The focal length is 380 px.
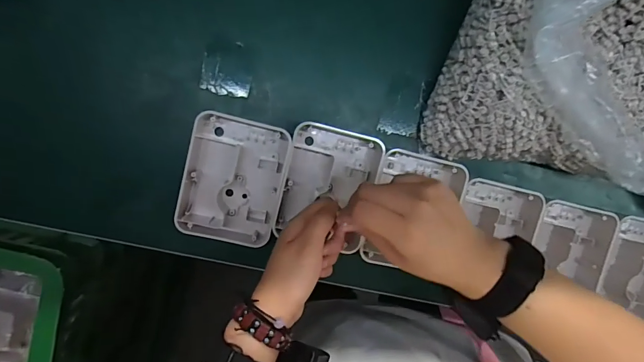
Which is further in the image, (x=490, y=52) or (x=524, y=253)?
(x=490, y=52)

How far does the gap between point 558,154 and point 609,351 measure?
208mm

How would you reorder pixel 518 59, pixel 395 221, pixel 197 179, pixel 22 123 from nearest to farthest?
pixel 395 221, pixel 518 59, pixel 197 179, pixel 22 123

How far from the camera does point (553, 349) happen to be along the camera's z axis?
0.28 meters

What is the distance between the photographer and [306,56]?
454mm

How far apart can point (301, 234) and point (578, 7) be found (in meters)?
0.28

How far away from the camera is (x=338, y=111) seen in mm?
430

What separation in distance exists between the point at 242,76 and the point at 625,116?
1.266 ft

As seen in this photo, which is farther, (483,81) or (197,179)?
(197,179)

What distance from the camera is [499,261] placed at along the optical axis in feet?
0.92

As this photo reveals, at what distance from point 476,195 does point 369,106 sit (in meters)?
0.17

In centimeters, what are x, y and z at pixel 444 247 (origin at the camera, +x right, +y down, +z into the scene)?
(8.7, 4.7, 26.8)

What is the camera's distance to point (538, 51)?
12.29 inches

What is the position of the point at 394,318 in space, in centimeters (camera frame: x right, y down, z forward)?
(8.4, 16.1, 43.9)

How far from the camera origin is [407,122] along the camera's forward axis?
439mm

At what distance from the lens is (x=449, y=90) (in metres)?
0.40

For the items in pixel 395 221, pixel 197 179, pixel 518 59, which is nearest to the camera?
pixel 395 221

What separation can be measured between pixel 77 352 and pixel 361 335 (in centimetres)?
33.5

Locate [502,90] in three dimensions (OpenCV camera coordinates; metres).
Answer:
(0.173, -0.086, 0.360)

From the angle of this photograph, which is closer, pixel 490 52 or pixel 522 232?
pixel 490 52

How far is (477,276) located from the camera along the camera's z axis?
277mm

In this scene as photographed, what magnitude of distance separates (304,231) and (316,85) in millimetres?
197

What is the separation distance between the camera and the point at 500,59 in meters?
0.36
